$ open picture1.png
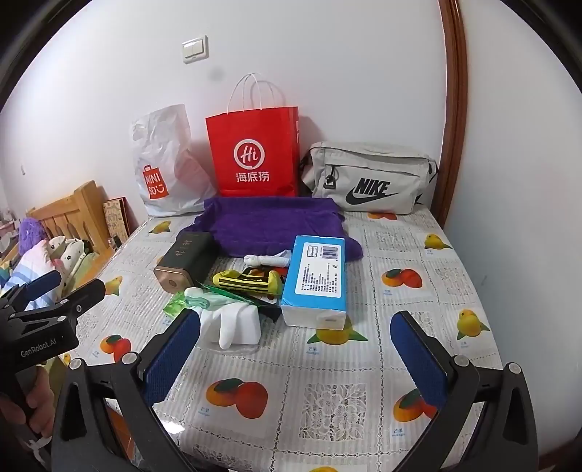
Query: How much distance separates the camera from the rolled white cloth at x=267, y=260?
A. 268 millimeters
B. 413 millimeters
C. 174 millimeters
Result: B.
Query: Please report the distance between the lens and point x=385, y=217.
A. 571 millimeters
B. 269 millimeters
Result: A.
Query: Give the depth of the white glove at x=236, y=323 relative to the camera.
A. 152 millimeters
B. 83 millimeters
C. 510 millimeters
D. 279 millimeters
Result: D.
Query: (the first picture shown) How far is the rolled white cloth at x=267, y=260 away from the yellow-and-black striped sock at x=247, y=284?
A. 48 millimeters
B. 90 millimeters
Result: B.
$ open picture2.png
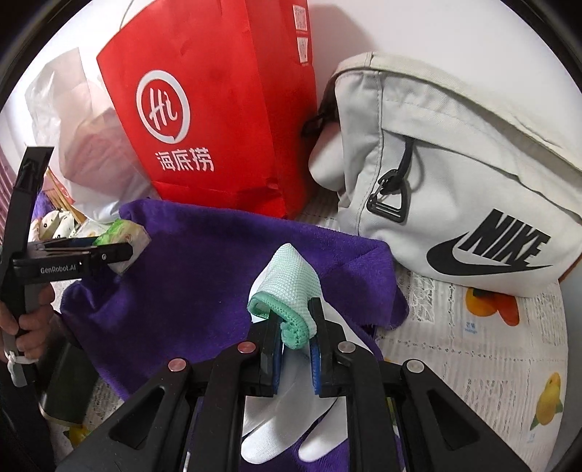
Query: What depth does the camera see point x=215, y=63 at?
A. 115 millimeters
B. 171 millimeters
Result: A.
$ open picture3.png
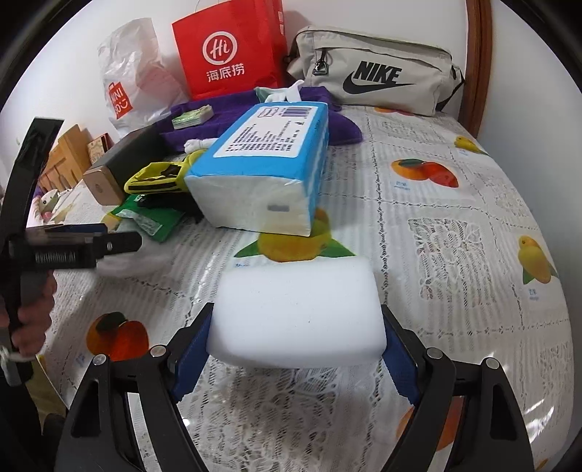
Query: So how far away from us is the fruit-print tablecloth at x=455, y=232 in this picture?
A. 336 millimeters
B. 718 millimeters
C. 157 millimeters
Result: C.
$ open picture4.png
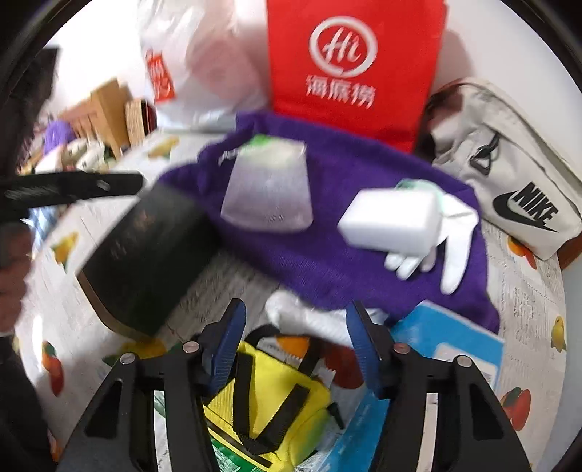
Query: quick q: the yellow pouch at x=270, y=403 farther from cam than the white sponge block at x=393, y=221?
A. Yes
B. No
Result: B.
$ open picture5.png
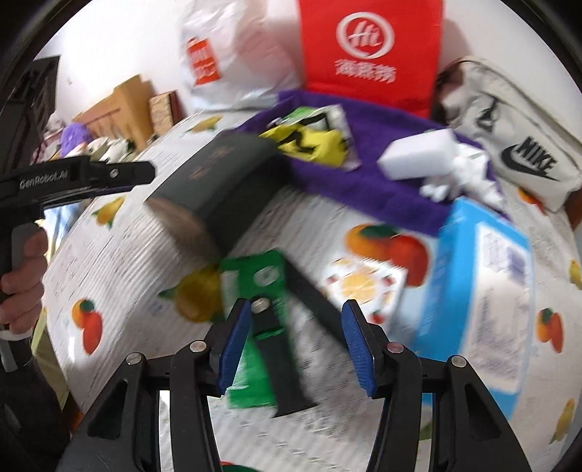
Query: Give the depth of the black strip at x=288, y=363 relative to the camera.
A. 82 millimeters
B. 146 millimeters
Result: B.
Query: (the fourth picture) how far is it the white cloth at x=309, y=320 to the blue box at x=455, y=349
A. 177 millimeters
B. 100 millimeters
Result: B.
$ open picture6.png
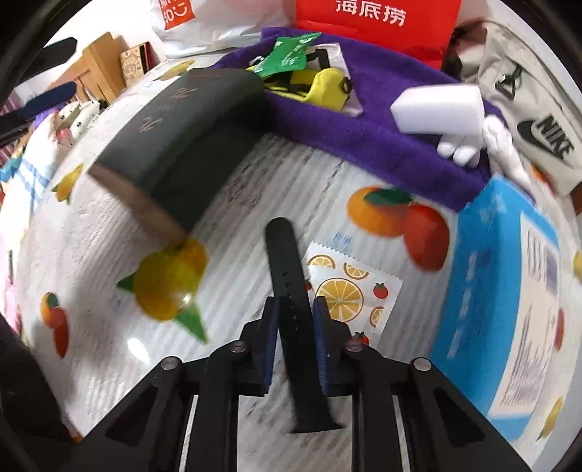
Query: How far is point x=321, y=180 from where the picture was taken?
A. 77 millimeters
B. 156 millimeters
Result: B.
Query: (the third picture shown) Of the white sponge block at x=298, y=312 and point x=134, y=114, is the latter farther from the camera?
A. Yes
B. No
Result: A.
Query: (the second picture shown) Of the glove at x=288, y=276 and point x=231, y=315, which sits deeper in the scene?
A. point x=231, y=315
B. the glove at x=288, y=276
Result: A.
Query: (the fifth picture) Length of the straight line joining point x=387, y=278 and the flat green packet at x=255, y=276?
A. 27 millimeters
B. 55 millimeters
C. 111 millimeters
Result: C.
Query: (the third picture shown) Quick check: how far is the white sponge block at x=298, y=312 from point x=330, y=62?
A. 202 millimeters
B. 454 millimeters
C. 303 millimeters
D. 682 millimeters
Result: B.
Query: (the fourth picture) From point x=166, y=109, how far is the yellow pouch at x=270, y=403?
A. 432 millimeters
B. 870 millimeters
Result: A.
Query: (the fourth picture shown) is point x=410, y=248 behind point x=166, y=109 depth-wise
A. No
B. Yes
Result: A.
